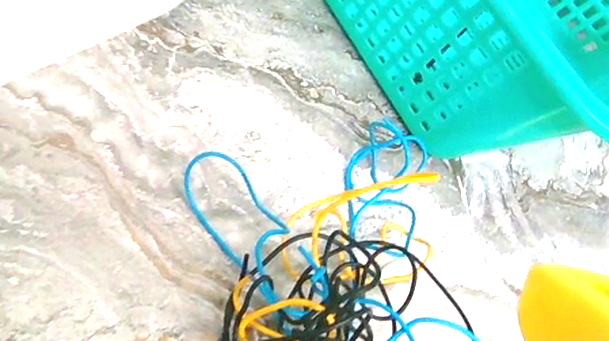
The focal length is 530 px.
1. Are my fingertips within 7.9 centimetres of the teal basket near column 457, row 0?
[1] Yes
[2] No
[2] No
